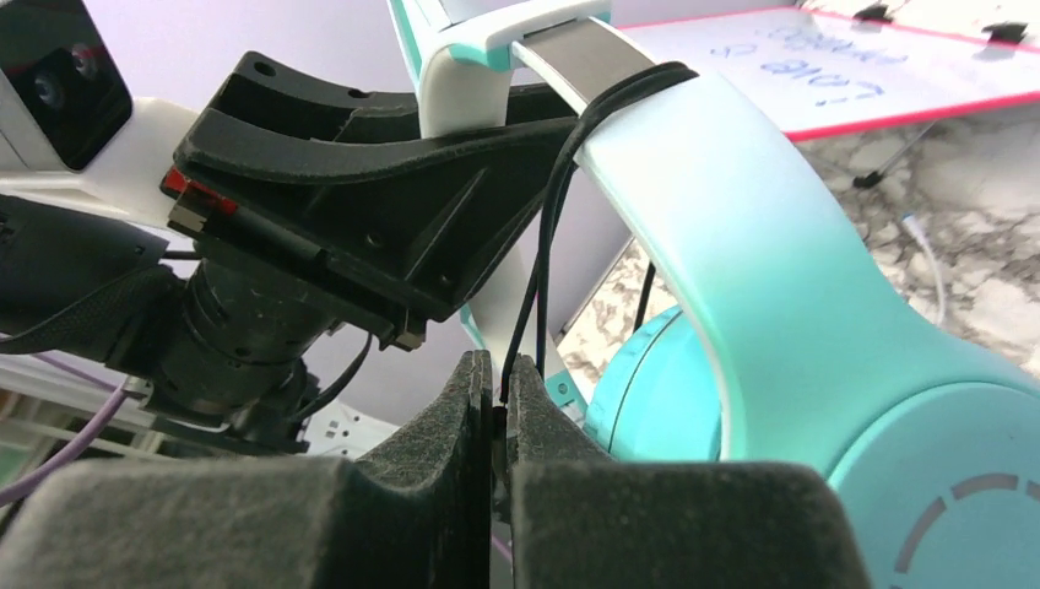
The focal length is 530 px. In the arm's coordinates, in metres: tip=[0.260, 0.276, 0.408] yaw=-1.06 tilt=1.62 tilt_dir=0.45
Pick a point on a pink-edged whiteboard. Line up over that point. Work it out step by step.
Pink-edged whiteboard: pixel (839, 76)
Spot straight below the gripper: below the image
Error right in the image ≈ 0.126 m
Error up in the image ≈ 0.332 m
Image right, in the arm's axes = (cos(yaw), sin(yaw)) = (cos(-1.06), sin(-1.06)) = (0.489, -0.872)
Image up, in the arm's axes = (-sin(yaw), cos(yaw)) = (0.872, 0.489)
Move = error right × image right + error up × image up = 0.126 × (0.489, -0.872) + 0.332 × (0.872, 0.489) = (0.351, 0.052) m
Target = tip + move = (0.260, 0.276) + (0.351, 0.052) = (0.611, 0.328) m
Distance to move = √(0.351² + 0.052²) = 0.355 m
Already lined up (within 0.02 m)? 0.355 ≥ 0.02, so no
